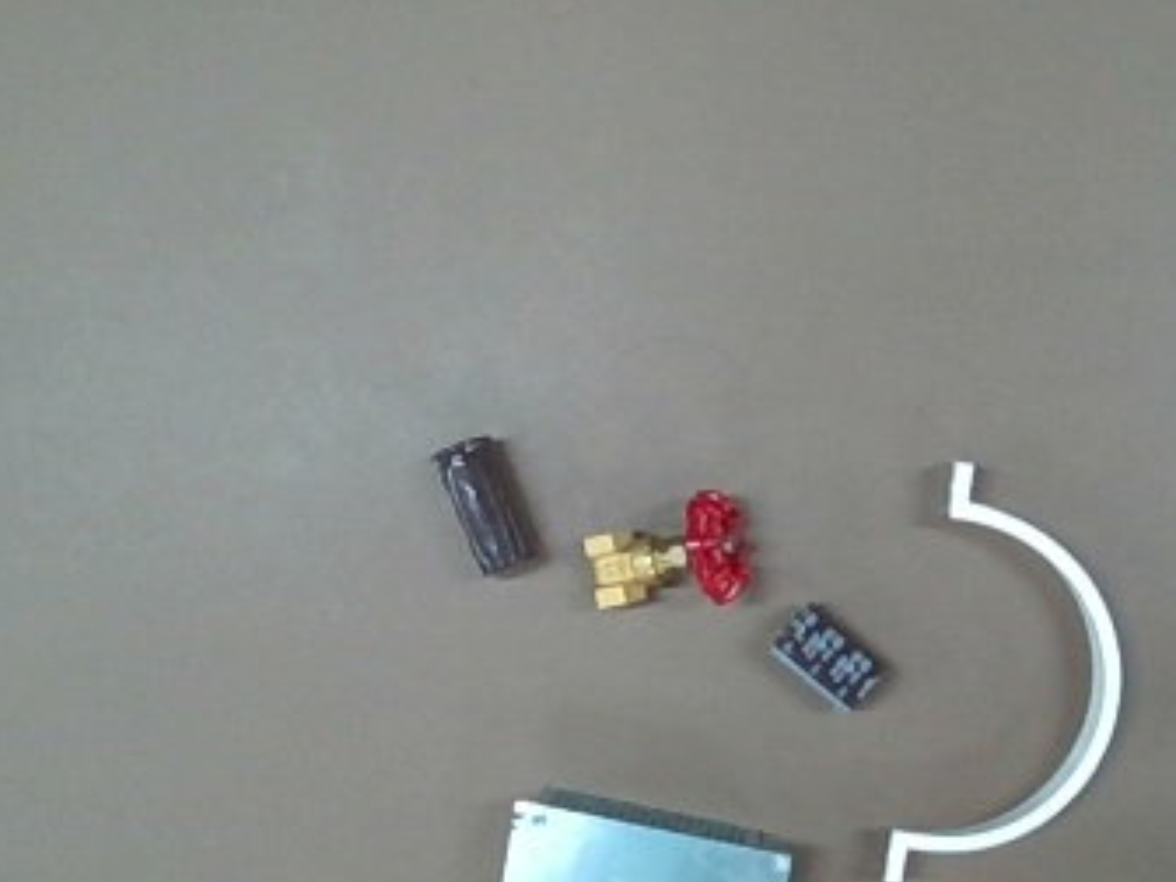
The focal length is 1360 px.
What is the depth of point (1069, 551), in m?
0.634
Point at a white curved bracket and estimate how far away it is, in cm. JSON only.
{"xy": [1093, 743], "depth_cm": 62.0}
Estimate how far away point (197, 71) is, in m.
0.636
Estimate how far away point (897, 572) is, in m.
0.641
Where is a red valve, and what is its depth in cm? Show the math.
Position in the image: (712, 516)
Edge pixels: (710, 490), (724, 605)
Apparent span = √((724 − 710)² + (605 − 490)²) = 116 px
True span ≈ 5.2 cm
Distance = focal length × true span ÷ apparent span = 1360 × 5.2 ÷ 116 = 61.0 cm
